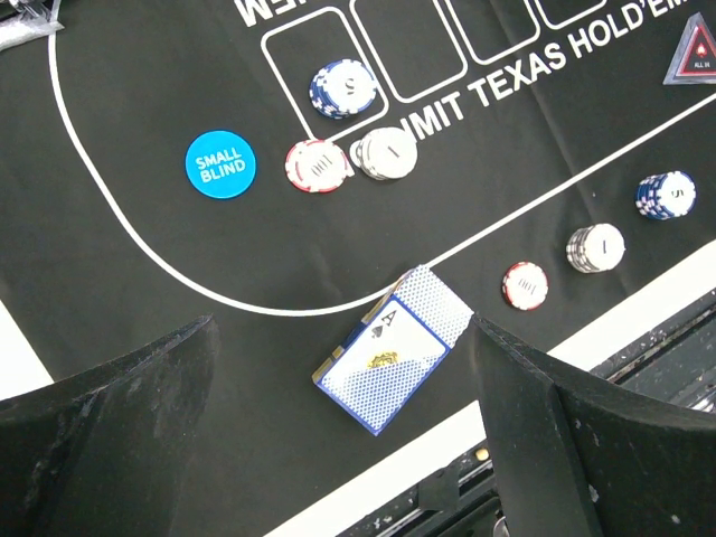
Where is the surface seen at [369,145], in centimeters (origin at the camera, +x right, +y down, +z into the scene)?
(0.7, -9.9, 33.9)

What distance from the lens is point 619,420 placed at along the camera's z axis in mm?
67

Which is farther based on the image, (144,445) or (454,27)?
(454,27)

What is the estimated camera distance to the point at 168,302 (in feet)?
1.06

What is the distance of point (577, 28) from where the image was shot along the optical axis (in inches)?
15.34

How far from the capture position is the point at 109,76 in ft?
1.02

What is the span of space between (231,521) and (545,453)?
320 mm

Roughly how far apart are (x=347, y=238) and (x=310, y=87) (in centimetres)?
12.0

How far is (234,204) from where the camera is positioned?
0.33 m

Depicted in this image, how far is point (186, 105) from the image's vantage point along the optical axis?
12.67 inches

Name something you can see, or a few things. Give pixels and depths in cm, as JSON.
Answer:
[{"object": "deck", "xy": [392, 363], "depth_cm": 33.6}, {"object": "dark red triangular marker", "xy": [694, 54], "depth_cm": 40.9}]

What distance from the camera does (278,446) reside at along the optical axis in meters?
0.34

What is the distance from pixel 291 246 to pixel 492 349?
239 mm

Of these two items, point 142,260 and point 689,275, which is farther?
point 689,275

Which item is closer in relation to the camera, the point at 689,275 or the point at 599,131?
the point at 599,131

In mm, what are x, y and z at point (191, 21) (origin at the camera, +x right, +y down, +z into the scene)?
(-125, -187, 322)

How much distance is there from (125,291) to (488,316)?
0.29 m

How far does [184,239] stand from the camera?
1.062 ft
